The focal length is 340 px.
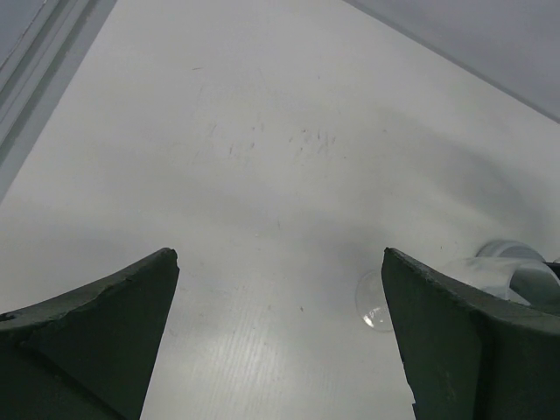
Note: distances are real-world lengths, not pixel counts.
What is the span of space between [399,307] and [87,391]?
10.1 centimetres

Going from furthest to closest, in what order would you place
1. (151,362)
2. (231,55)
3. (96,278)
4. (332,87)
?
1. (332,87)
2. (231,55)
3. (96,278)
4. (151,362)

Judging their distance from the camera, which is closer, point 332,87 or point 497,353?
point 497,353

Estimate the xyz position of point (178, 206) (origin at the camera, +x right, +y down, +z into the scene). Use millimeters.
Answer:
(-100, -6, 339)

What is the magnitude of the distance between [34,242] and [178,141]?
15.9 cm

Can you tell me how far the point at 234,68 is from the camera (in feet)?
1.31

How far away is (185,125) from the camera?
0.36 m

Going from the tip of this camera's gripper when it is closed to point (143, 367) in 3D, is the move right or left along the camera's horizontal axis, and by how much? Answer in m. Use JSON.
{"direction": "left", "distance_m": 0.045}

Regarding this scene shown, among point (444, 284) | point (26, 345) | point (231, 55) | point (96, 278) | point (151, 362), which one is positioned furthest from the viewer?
point (231, 55)

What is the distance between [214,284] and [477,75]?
56.4 centimetres

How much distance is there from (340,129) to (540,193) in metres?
0.36

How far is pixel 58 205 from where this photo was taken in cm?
30.3

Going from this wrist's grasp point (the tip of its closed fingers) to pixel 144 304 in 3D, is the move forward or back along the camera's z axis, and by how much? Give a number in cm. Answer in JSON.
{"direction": "back", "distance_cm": 3.6}

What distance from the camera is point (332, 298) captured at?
37.1 cm

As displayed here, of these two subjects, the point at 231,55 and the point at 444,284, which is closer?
the point at 444,284

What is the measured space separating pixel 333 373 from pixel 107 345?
310 mm

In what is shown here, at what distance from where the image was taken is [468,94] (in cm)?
53.0

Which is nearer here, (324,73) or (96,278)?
(96,278)

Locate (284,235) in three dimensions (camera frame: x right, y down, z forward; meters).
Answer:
(0.005, 0.024, 0.369)

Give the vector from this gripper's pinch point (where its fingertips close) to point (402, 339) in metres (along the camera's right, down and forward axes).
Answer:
(0.044, 0.027, -0.027)

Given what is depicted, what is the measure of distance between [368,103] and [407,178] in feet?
0.37

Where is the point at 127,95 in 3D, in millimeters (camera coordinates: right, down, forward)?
(-157, -121, 349)

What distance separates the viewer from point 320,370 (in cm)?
34.7

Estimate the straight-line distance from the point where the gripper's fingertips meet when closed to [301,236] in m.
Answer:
0.23

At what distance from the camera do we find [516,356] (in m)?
0.06

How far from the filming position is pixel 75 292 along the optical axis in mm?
93

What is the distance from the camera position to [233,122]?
38.1cm
